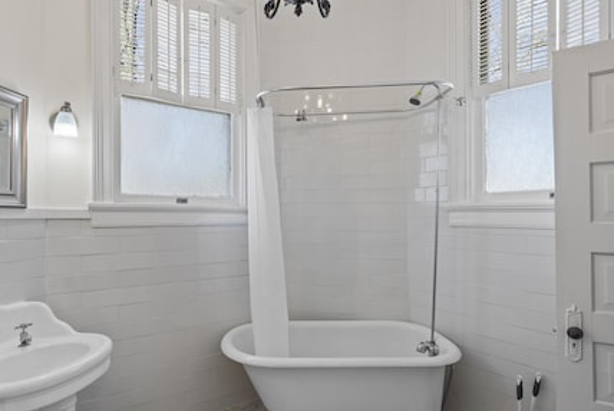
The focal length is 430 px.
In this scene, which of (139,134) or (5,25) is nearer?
(5,25)

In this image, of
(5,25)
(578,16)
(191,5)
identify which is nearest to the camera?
(5,25)

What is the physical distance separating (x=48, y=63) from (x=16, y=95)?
0.30 metres

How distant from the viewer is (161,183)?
8.36 feet

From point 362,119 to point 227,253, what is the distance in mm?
1225

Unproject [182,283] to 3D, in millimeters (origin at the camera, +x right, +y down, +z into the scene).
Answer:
(-756, 467, 2545)

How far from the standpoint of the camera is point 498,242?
250 centimetres

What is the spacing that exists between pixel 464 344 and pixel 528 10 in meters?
1.91

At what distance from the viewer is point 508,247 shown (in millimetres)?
2456

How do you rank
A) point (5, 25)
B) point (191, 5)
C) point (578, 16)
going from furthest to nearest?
1. point (191, 5)
2. point (578, 16)
3. point (5, 25)

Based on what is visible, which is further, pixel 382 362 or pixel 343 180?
pixel 343 180

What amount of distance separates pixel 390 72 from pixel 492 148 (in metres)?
0.84

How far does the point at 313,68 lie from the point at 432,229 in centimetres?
135

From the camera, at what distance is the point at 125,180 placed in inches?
94.5

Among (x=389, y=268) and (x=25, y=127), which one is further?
(x=389, y=268)

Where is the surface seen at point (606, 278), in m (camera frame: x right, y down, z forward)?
(1.13, 0.27, 1.78)

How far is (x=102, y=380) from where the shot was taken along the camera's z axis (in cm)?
223

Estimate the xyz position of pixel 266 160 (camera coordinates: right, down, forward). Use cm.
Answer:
(-25, -27, 252)

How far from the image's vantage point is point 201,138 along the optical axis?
8.94ft

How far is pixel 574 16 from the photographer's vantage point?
221cm

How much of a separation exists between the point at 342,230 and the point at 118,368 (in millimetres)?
1547

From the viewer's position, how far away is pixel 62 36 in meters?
2.04

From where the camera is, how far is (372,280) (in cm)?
288
